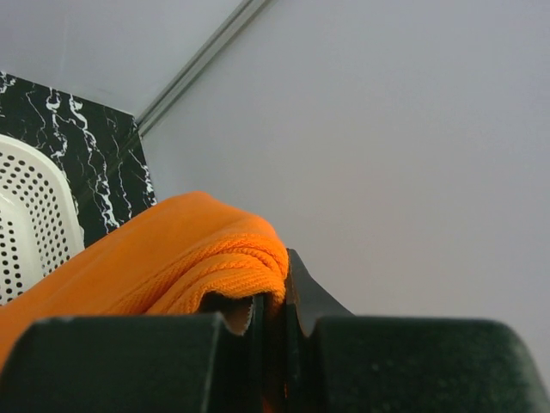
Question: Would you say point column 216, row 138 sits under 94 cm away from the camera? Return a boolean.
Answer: True

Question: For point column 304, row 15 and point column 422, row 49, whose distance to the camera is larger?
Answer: Point column 304, row 15.

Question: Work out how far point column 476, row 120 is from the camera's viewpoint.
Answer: 37.4 cm.

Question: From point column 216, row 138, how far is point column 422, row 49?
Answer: 35.4 cm.

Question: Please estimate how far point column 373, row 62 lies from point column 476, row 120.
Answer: 15.5 cm.

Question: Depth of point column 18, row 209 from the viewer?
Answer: 43.9 cm.

